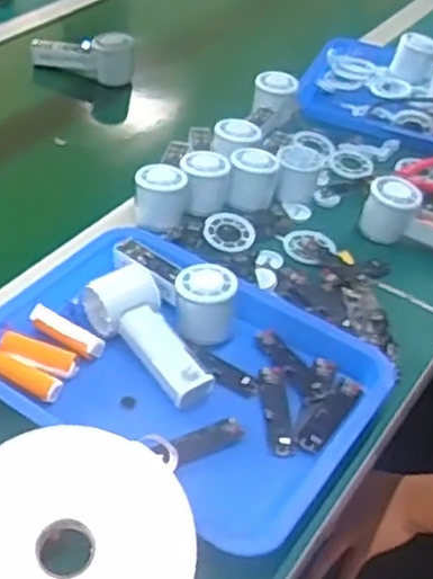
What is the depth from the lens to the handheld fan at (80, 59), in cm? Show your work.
Opposite edges: (31, 57), (134, 57)
True size across the view ≈ 15.2 cm
Size in pixels = 134 - 31 = 103 px
Focal length ≈ 790 px
Distance = focal length · true size / size in pixels = 790 · 15.2 / 103 = 116.6 cm
